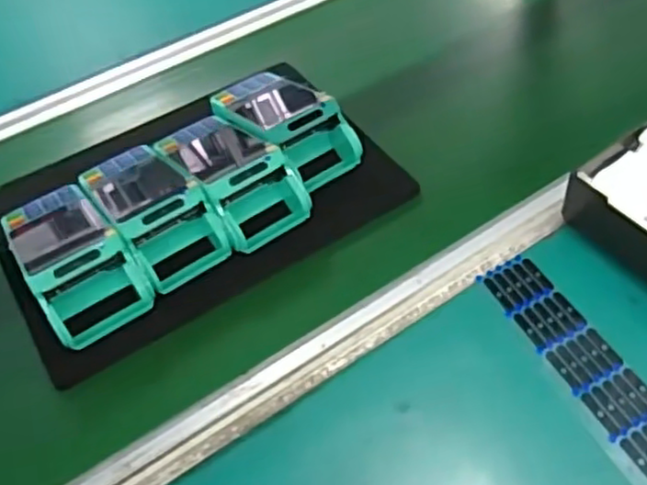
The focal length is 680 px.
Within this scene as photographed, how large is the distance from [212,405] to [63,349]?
123 millimetres

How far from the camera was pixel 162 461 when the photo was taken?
48.6 centimetres

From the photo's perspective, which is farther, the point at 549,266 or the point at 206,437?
the point at 549,266

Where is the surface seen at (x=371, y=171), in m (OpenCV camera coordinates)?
(0.045, -0.067, 0.634)

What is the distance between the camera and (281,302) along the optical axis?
23.49 inches

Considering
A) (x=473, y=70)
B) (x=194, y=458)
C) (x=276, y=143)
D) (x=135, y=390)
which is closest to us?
(x=194, y=458)

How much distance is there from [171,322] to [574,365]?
32.2 centimetres

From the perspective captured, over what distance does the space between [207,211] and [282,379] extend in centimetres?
15.5

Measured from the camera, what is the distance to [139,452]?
496 mm

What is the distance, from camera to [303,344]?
542mm

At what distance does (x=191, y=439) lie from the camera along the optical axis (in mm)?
494

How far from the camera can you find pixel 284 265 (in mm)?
599

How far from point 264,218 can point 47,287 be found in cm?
19.3

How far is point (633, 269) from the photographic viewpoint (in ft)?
1.752

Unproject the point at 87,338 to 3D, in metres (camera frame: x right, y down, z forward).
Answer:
(-0.184, 0.075, 0.536)

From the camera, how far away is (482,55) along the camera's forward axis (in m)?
0.870

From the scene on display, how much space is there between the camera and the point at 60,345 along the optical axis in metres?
0.527

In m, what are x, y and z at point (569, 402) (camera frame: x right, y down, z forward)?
(0.178, 0.116, 0.482)

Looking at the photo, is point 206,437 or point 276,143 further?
point 276,143

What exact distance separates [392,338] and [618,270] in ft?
0.628

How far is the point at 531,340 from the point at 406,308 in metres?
0.100

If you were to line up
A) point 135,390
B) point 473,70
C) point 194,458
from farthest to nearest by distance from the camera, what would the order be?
point 473,70
point 135,390
point 194,458

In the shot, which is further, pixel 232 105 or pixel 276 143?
pixel 232 105
